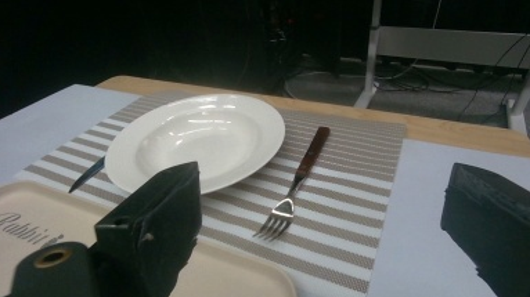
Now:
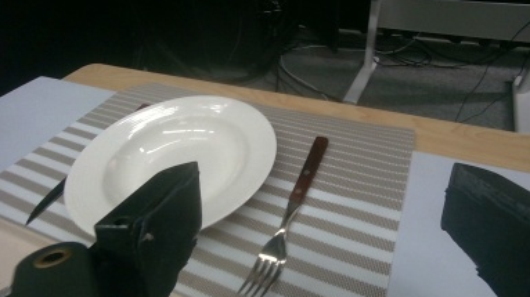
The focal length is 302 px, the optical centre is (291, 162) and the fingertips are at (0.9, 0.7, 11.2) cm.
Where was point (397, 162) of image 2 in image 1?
[390, 147]
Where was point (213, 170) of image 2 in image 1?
[230, 152]
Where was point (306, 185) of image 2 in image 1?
[310, 162]
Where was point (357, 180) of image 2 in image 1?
[355, 160]
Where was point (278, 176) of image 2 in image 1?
[287, 157]
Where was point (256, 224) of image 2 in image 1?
[267, 192]
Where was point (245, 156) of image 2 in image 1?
[257, 140]
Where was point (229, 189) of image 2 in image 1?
[244, 163]
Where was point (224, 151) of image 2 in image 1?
[240, 137]
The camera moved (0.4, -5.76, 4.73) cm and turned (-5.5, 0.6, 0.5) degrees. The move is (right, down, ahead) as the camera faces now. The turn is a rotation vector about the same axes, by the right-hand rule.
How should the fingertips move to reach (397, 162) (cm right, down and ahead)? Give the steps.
Match in image 1: (390, 147)
Lens distortion: small
With the camera's turn undone = (390, 147) rotated by (5.5, -0.6, -0.5) degrees = (387, 117)
Disparity in y = 117 − 162 = -45 px
Pixels from centre = 117 − 162 = -45 px
Depth = (focal length × move down − pixels from centre × move ahead) ÷ disparity = (302 × (-5.76) − (-45) × 4.73) ÷ (-45) = (-1739.52 − (-212.85)) ÷ (-45) = -1526.67 ÷ (-45) = 33.9 cm
Right of the camera = (x − centre x) × depth ÷ focal length = (397 − 291) × 33.9 ÷ 302 = 11.9 cm
Down from the camera = (y − centre y) × depth ÷ focal length = (162 − 162) × 33.9 ÷ 302 = 0.0 cm
Offset = (right, down, depth) − fingertips = (11.9, 0.0, 33.9) − (0.9, 0.7, 11.2) = (11.0, -0.7, 22.7) cm
Between the fingers? no
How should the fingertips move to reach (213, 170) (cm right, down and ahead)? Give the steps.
Match in image 1: (230, 152)
Lens distortion: small
With the camera's turn undone = (230, 152) rotated by (5.5, -0.6, -0.5) degrees = (226, 123)
Disparity in y = 123 − 170 = -47 px
Pixels from centre = 123 − 162 = -39 px
Depth = (focal length × move down − pixels from centre × move ahead) ÷ disparity = (302 × (-5.76) − (-39) × 4.73) ÷ (-47) = (-1739.52 − (-184.47)) ÷ (-47) = -1555.05 ÷ (-47) = 33.1 cm
Right of the camera = (x − centre x) × depth ÷ focal length = (213 − 291) × 33.1 ÷ 302 = -8.5 cm
Down from the camera = (y − centre y) × depth ÷ focal length = (170 − 162) × 33.1 ÷ 302 = 0.9 cm
Offset = (right, down, depth) − fingertips = (-8.5, 0.9, 33.1) − (0.9, 0.7, 11.2) = (-9.4, 0.2, 21.9) cm
Between the fingers? no
